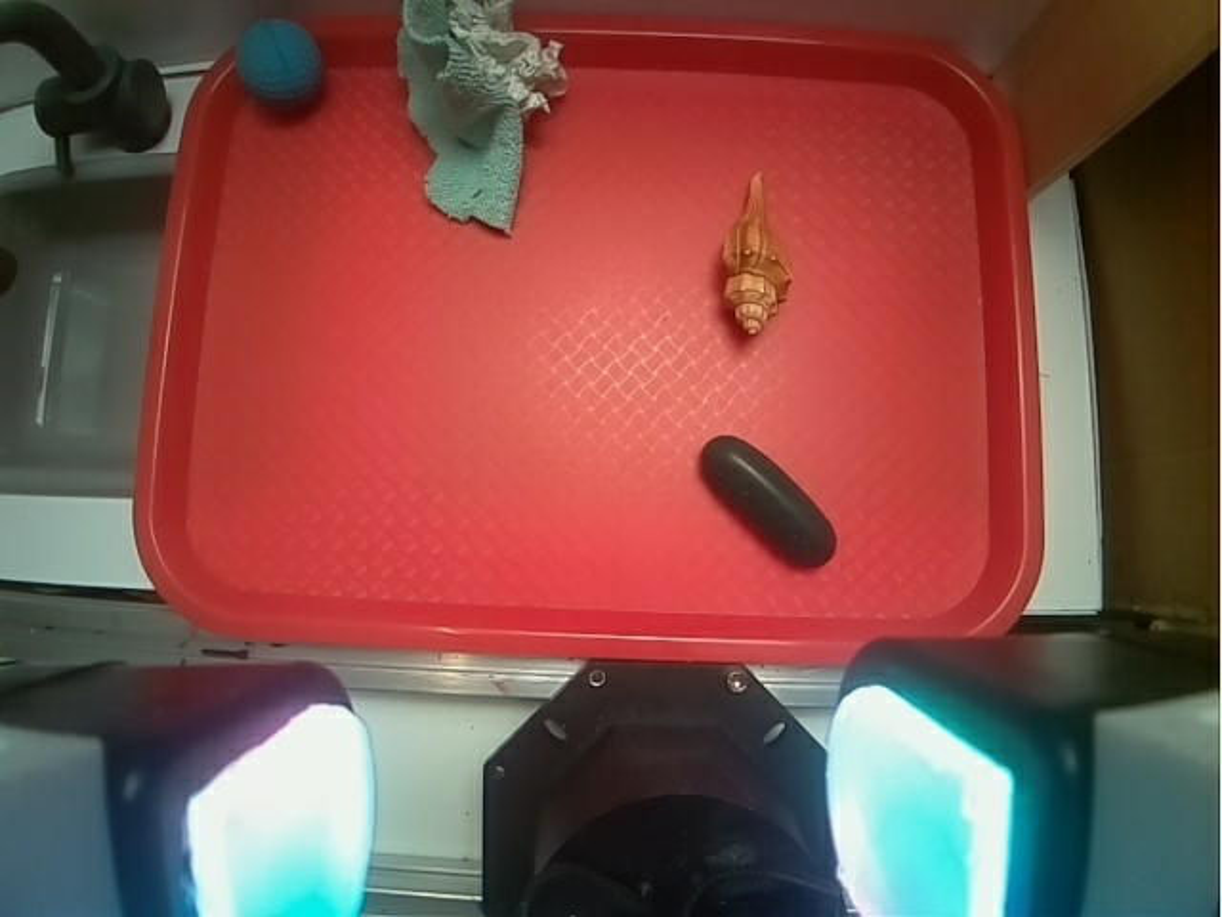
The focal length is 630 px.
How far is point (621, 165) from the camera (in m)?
0.30
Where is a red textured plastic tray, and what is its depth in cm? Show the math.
Position in the image: (571, 631)
Edges: (155, 320), (1035, 357)
Span in pixels = √((1035 − 155)² + (357 − 320)²) = 881 px
Real span ≈ 41.1 cm
Distance = focal length × real span ÷ span in pixels = 630 × 41.1 ÷ 881 = 29.4 cm
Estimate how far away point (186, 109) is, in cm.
31.2
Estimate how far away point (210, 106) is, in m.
0.30
